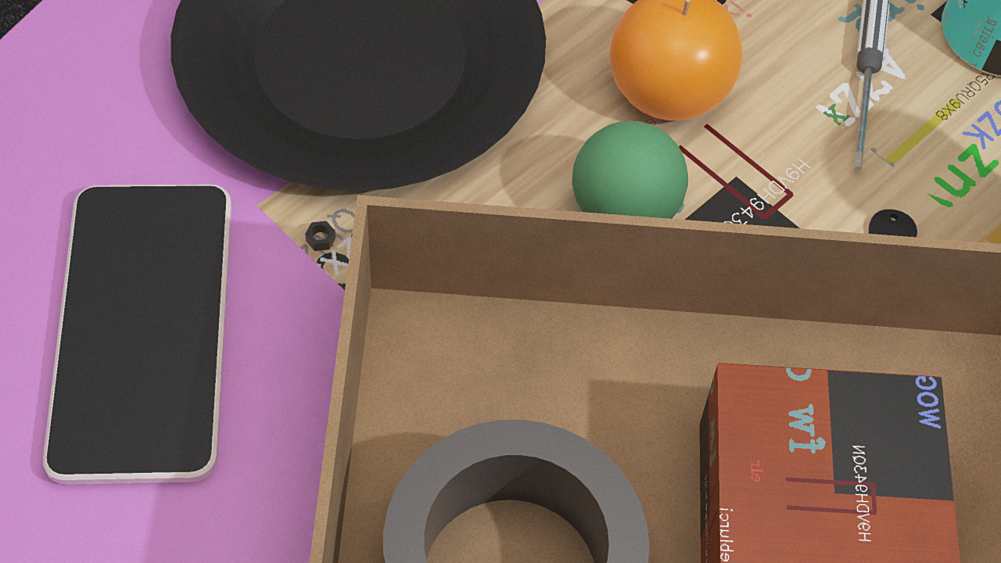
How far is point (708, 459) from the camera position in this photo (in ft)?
2.224

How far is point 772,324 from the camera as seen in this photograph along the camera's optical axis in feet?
2.449

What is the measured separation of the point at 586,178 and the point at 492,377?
0.346 feet

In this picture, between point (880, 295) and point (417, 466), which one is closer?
point (417, 466)

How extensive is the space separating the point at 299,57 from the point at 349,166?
8.3 cm

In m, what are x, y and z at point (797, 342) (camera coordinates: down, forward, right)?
(0.030, 0.742, 0.143)

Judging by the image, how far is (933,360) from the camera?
741mm

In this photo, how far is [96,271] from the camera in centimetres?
73.9

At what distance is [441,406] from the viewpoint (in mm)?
716

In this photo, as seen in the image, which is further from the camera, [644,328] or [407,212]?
[644,328]

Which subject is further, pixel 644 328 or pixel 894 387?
pixel 644 328

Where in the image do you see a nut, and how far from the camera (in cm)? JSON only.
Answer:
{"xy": [320, 228], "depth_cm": 76.3}

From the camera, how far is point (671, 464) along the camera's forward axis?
70.6cm

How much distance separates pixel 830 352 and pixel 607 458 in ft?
0.488

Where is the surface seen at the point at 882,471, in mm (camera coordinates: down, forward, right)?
(79, 642, 159)

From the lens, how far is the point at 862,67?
2.711 ft

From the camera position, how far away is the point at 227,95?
0.792 metres

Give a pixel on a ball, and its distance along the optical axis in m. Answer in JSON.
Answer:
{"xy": [630, 172], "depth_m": 0.728}

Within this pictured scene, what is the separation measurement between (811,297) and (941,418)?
99mm
